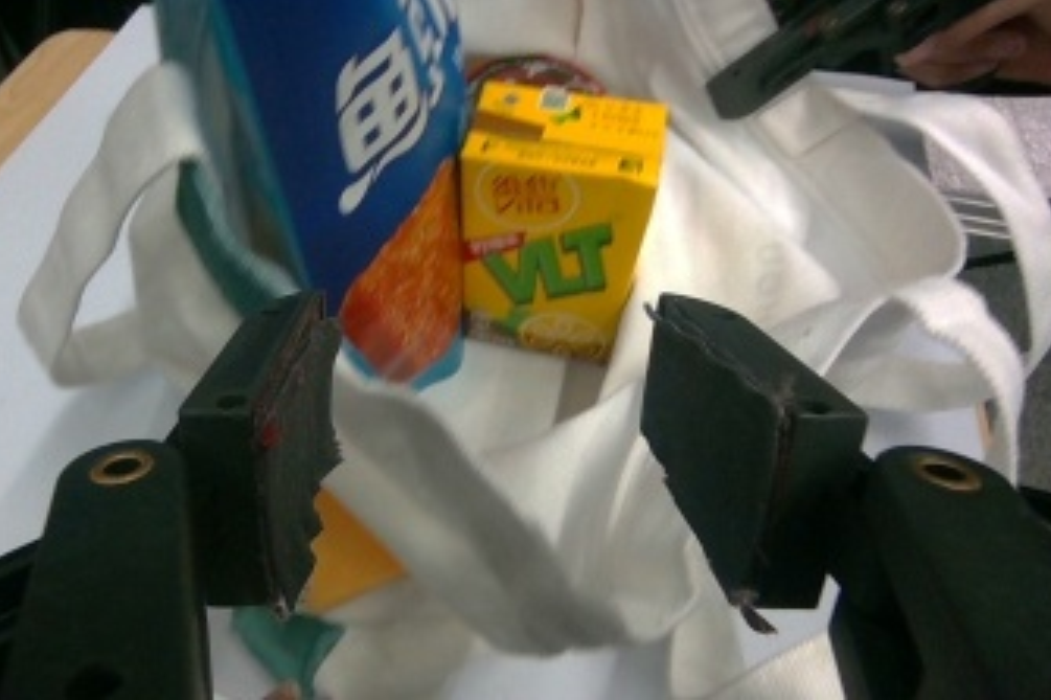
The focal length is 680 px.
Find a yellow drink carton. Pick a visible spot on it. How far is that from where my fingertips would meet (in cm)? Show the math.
Where the fingertips would meet: at (484, 368), depth ~ 11.4 cm
Yellow drink carton: at (563, 149), depth ~ 21.8 cm
Ahead = object depth - fingertip depth = 21.8 - 11.4 = 10.4 cm
Right of the fingertips ~ 3.4 cm
Down from the fingertips ~ -6.3 cm
Total distance = sqrt(ahead**2 + right**2 + down**2) = sqrt(10.4**2 + 3.4**2 + (-6.3)**2) = 12.6 cm
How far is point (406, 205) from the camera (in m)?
0.212
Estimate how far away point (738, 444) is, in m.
0.080
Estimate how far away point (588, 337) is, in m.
0.277
